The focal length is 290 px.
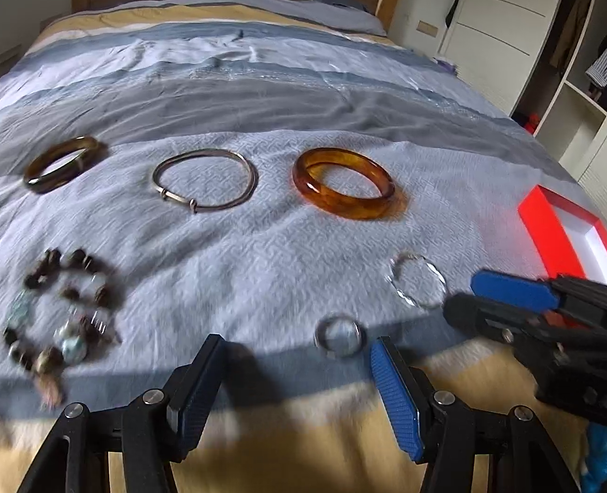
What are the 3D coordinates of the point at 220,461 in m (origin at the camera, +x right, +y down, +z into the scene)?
(-0.030, 0.077, 0.079)

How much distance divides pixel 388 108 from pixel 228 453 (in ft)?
1.29

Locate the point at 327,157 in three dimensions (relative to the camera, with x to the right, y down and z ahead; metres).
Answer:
(0.018, -0.069, 0.217)

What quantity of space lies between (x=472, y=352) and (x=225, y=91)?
328 millimetres

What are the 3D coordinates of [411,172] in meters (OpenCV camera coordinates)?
(0.096, -0.067, 0.238)

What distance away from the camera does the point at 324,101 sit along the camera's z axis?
0.31 m

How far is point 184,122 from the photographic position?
22.0cm

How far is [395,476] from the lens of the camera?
8.2 centimetres

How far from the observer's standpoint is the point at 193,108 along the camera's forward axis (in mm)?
241

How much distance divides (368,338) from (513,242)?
187 millimetres

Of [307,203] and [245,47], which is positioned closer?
[307,203]

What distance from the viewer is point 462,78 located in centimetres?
145.2

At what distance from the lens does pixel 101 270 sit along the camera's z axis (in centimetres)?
11.7

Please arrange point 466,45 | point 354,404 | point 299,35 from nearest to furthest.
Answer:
point 354,404 < point 299,35 < point 466,45

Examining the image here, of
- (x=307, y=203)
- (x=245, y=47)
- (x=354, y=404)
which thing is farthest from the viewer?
(x=245, y=47)

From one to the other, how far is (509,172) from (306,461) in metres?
0.40

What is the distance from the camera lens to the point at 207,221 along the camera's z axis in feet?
0.50

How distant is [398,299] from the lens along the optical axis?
143 mm

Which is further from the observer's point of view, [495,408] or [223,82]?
[223,82]

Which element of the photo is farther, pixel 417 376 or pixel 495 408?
pixel 495 408

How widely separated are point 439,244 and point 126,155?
0.23m

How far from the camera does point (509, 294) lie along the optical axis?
13.9 centimetres

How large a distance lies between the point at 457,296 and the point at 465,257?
7.0cm
